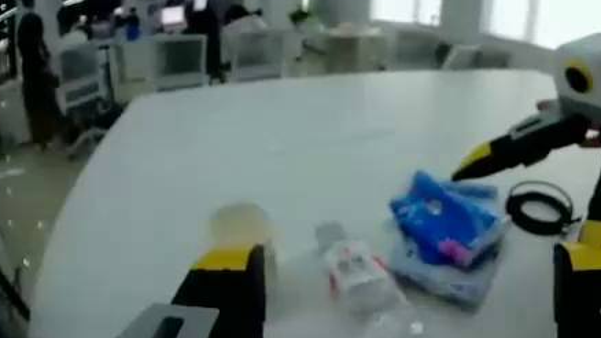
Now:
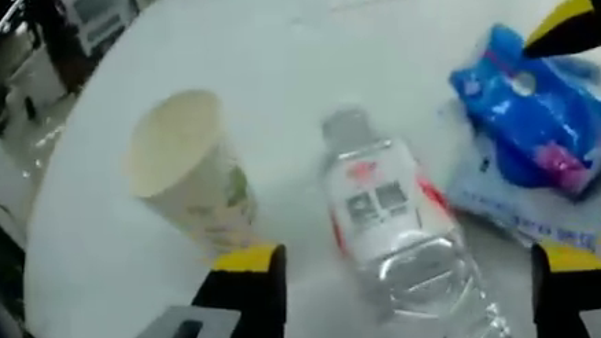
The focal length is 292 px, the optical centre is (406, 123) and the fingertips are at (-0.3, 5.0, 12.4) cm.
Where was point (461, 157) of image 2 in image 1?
[396, 248]
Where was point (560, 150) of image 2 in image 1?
[453, 242]
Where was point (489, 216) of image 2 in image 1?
[409, 277]
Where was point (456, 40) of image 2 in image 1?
[395, 174]
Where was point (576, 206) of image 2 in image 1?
[468, 274]
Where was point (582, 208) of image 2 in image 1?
[472, 275]
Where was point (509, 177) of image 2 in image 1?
[425, 260]
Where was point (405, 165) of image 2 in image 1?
[364, 249]
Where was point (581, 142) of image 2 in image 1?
[467, 237]
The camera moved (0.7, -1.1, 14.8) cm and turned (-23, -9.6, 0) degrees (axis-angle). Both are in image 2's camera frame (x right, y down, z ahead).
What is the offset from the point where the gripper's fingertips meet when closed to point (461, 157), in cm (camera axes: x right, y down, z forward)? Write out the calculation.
Same point in image 1: (396, 248)
Lens distortion: too large to triangulate
Depth ≈ 19.4 cm
Right of the camera = (x − centre x) × depth ÷ focal length = (461 − 406) × 19.4 ÷ 292 = 3.7 cm
Down from the camera = (y − centre y) × depth ÷ focal length = (157 − 123) × 19.4 ÷ 292 = 2.3 cm
From the fingertips = (right, down, depth) − fingertips = (3.7, 2.3, 19.4) − (-0.3, 5.0, 12.4) = (4.0, -2.7, 7.0) cm
Would closing now pinch that exact spot? no
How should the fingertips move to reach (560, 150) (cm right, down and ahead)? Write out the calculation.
Same point in image 1: (453, 242)
Lens distortion: too large to triangulate
Depth ≈ 16.5 cm
Right of the camera ≈ 9.7 cm
Down from the camera ≈ 1.7 cm
From the fingertips = (right, down, depth) − fingertips = (9.7, 1.7, 16.5) − (-0.3, 5.0, 12.4) = (10.0, -3.3, 4.1) cm
Would closing now pinch that exact spot? no
